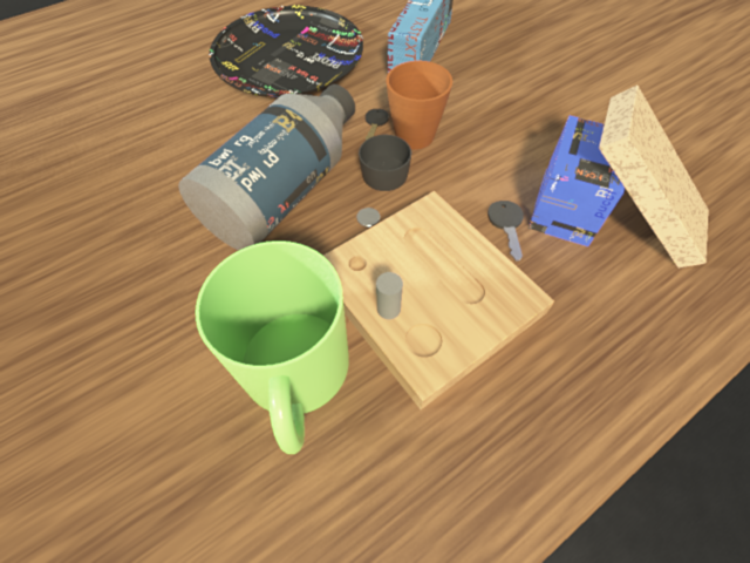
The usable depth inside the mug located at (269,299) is 3 inches.
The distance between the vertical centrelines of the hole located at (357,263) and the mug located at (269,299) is 3 inches.
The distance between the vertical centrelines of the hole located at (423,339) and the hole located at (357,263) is 3 inches.
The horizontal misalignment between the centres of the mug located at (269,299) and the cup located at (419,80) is 9 inches.
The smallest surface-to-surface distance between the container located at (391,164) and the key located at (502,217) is 3 inches.
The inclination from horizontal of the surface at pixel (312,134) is 45°.
